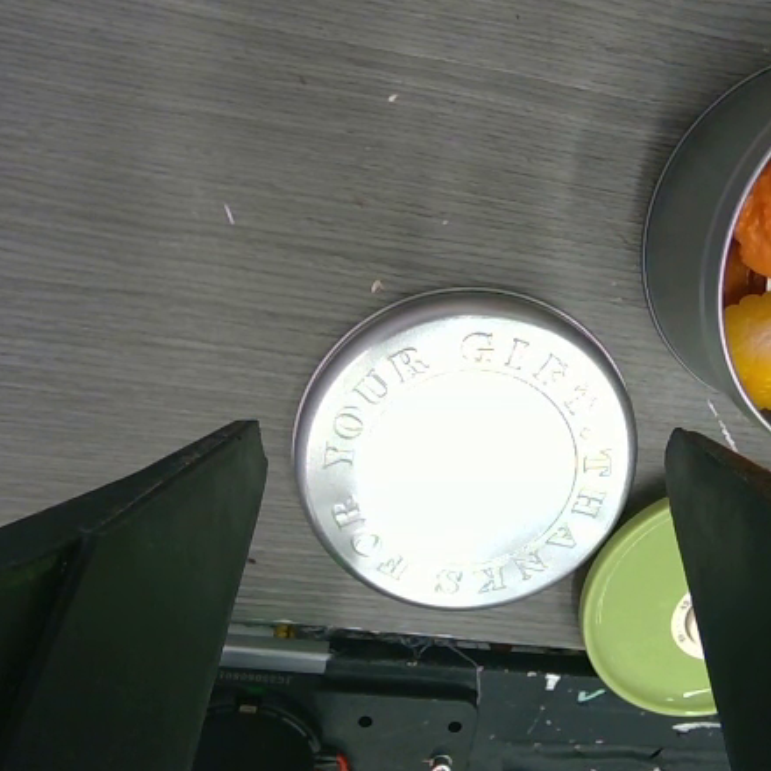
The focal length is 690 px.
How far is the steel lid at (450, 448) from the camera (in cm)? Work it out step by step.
Real span: about 13.2 cm
Edges: (293, 448), (636, 448)
Span in the image = 636 - 293 = 343 px
Depth = focal length * real span / span in the image = 690 * 13.2 / 343 = 26.6 cm
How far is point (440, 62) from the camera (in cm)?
22.9
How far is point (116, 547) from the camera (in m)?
0.09
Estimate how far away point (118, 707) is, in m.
0.09
